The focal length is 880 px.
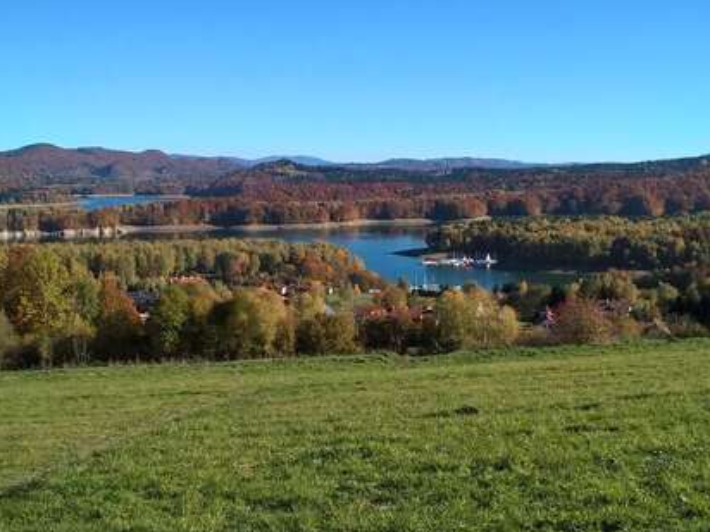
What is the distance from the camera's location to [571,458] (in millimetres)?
9566

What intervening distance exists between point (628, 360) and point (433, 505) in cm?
1187

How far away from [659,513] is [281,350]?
1285 inches

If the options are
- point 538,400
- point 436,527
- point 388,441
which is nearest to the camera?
point 436,527

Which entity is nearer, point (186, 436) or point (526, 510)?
point (526, 510)

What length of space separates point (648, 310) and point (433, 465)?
47.1m

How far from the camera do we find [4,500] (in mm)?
9750

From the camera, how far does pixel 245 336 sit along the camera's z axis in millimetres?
38739

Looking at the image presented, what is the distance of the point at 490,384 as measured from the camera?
16.4 m

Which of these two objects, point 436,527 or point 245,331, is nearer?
point 436,527

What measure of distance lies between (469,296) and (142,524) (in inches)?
1654

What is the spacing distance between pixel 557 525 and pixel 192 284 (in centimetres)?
4674

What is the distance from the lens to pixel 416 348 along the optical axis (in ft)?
130

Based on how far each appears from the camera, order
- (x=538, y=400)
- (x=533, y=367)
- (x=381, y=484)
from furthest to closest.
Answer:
(x=533, y=367)
(x=538, y=400)
(x=381, y=484)

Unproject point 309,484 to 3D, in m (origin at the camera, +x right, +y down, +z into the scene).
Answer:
(-0.48, 2.31, 9.34)

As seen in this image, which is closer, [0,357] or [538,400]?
[538,400]

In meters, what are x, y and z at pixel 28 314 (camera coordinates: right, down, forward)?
(-17.62, 2.60, 47.64)

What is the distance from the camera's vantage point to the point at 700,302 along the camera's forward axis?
171ft

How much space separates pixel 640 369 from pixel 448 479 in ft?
29.5

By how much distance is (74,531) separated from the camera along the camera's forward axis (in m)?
8.35

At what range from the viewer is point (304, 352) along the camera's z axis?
40164mm

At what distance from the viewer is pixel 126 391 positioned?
19.1 m

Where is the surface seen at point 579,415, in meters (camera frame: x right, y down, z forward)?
(3.00, 2.00, 11.82)
